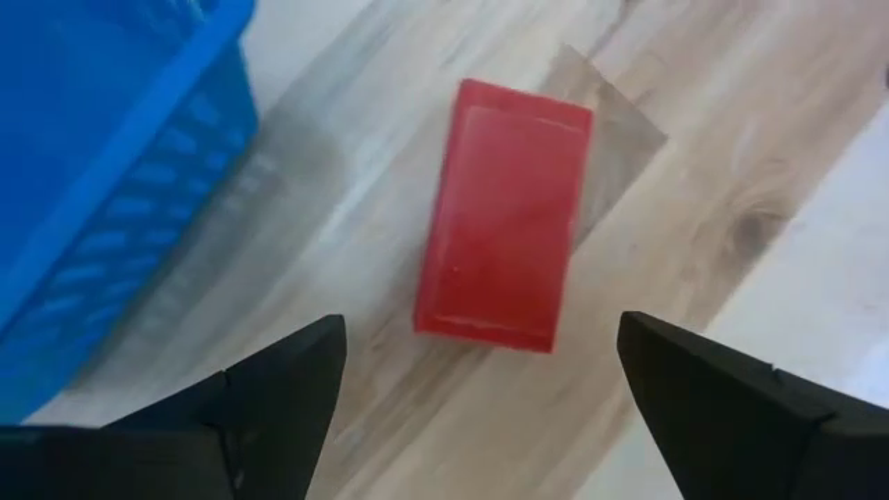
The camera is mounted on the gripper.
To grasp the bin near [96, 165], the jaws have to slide left.
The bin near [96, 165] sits 6.8 cm from the camera.
